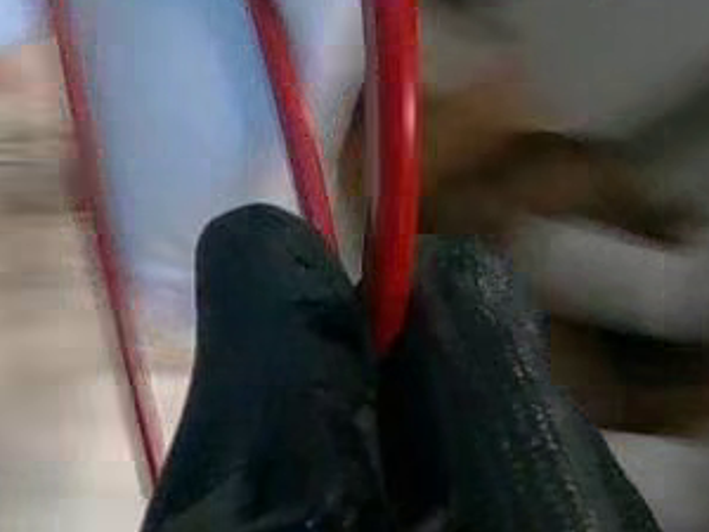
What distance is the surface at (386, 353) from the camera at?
0.078 m.
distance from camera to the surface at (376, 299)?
0.079 m.
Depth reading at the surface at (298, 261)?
0.081 m.
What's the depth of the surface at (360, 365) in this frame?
0.074 m.
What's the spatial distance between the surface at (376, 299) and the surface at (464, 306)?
0.007 m.
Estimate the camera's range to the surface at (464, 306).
0.077 m.
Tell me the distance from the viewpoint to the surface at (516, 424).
0.068 m.
